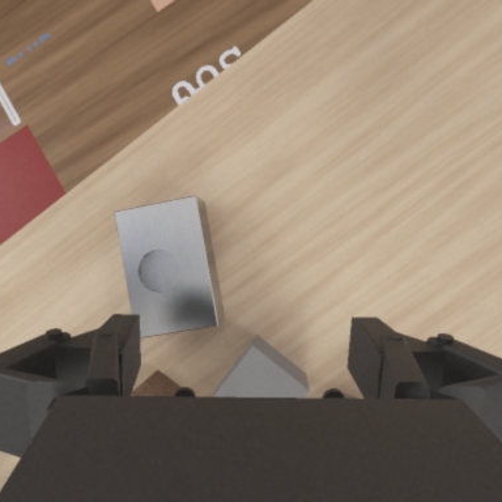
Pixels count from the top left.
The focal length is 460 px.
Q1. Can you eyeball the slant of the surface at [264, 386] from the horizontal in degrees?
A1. 0 deg

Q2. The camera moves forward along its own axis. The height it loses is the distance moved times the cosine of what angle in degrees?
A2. 4 deg

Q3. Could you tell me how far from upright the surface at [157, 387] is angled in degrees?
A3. 0 deg

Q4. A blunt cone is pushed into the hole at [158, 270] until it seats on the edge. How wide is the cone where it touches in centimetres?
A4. 2.1cm

